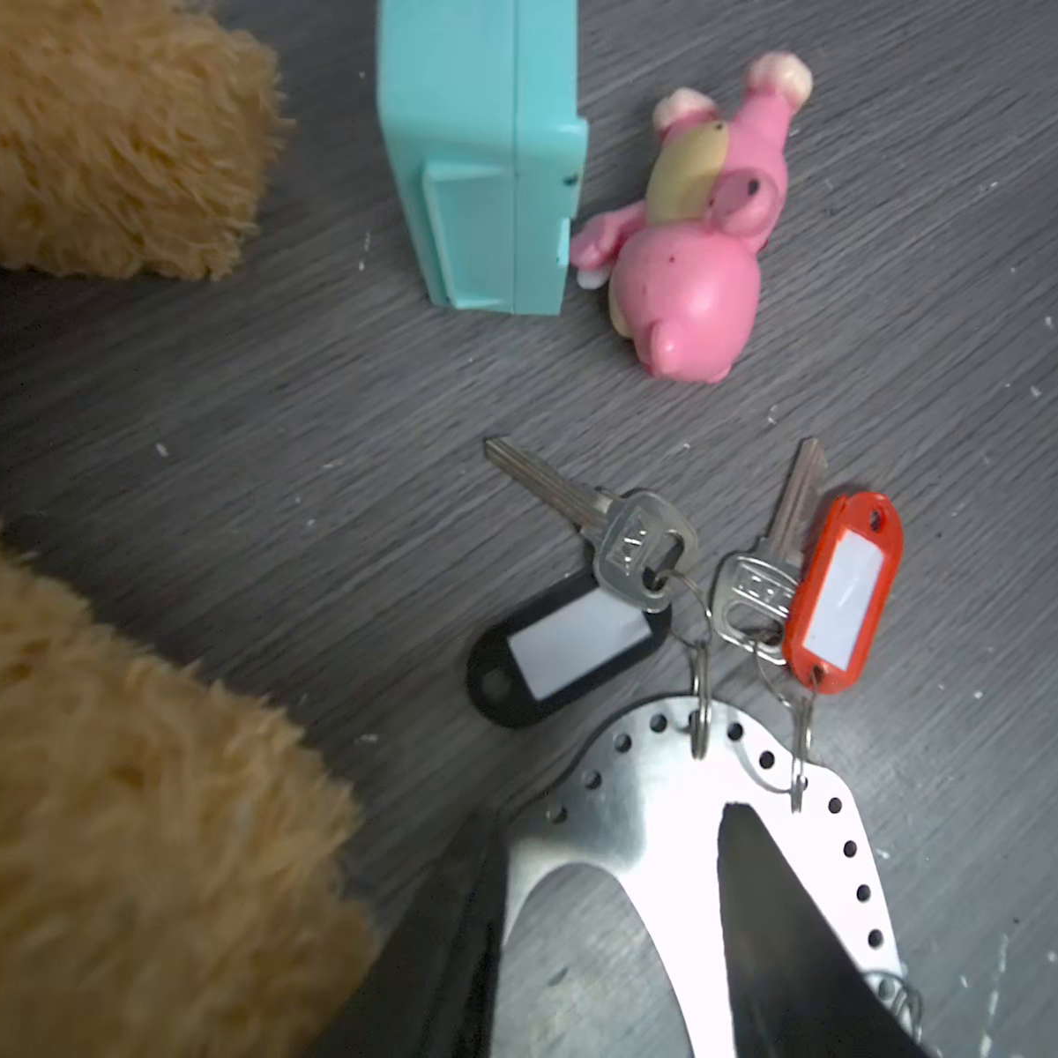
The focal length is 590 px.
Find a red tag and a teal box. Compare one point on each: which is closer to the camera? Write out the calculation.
Red tag: at (842, 586), depth: about 14.5 cm
Teal box: at (480, 156), depth: about 8.7 cm
Compare the depths: 8.7 < 14.5
Answer: teal box
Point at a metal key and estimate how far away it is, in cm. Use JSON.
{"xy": [755, 586], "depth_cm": 14.4}
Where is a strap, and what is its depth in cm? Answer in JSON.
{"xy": [663, 779], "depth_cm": 13.3}
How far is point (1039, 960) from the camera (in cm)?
14.7
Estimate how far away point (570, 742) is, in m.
0.132
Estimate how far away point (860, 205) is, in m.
0.165
